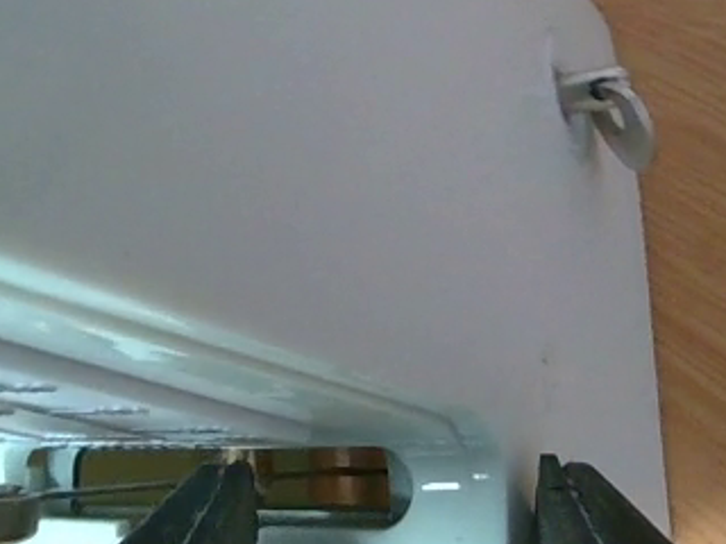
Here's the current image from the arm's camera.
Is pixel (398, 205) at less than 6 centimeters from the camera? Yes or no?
no
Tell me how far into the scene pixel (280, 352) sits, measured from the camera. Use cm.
7.9 centimeters
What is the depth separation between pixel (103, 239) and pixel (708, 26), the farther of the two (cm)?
8.6 centimeters
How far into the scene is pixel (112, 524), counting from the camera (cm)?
11.9 centimeters
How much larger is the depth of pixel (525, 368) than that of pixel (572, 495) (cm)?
2.5 centimeters
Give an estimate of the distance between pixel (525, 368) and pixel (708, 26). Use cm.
8.2 centimeters
